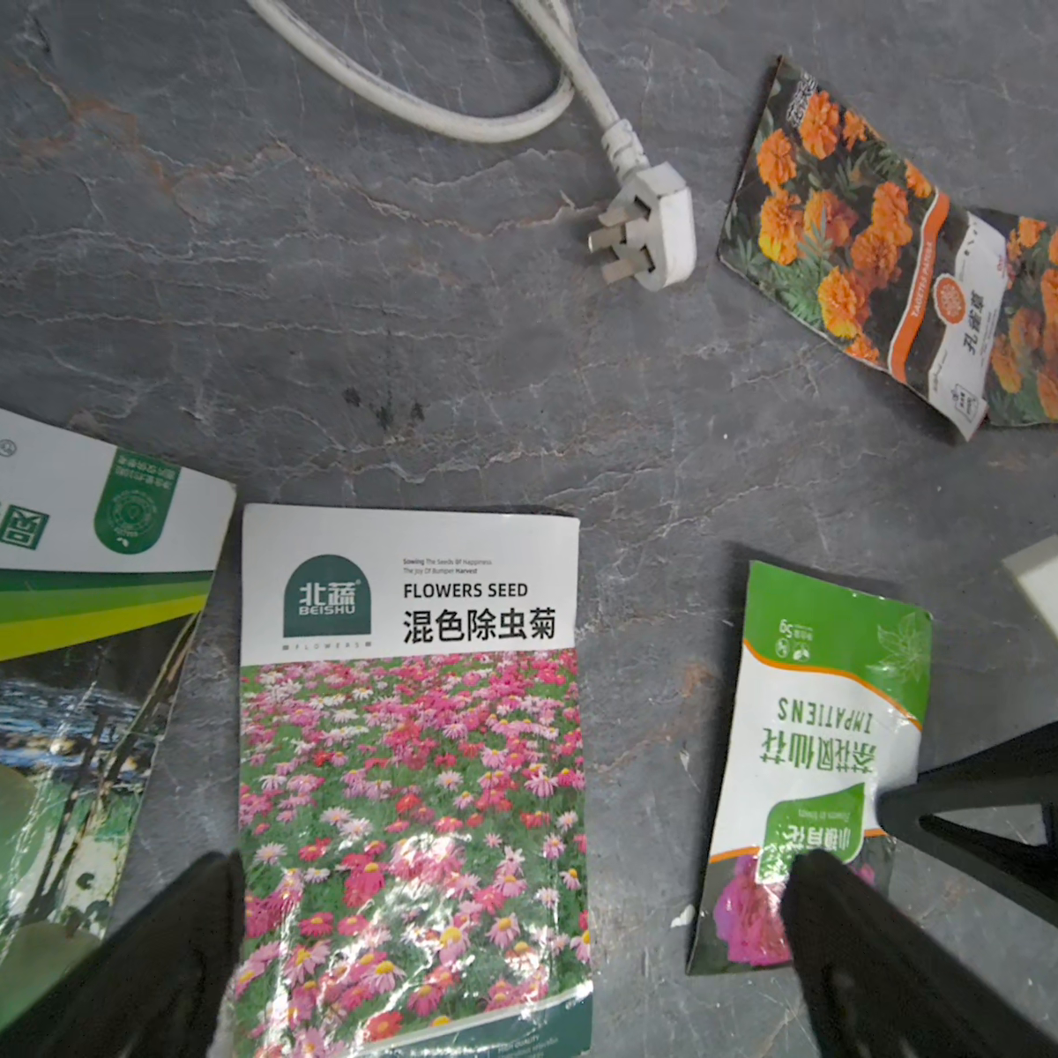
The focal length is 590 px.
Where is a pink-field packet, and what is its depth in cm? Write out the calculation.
Position in the image: (413, 835)
Edge pixels: (241, 781), (583, 788)
Size in the image = sqrt((583 - 241)**2 + (788 - 781)**2) = 342 px
Real size ~ 10.8 cm
Depth = focal length * real size / size in the image = 590 * 10.8 / 342 = 18.6 cm
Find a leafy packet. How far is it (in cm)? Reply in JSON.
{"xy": [830, 692], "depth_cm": 25.1}
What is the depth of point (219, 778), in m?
0.165
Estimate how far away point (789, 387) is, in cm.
26.3
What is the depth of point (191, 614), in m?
0.160
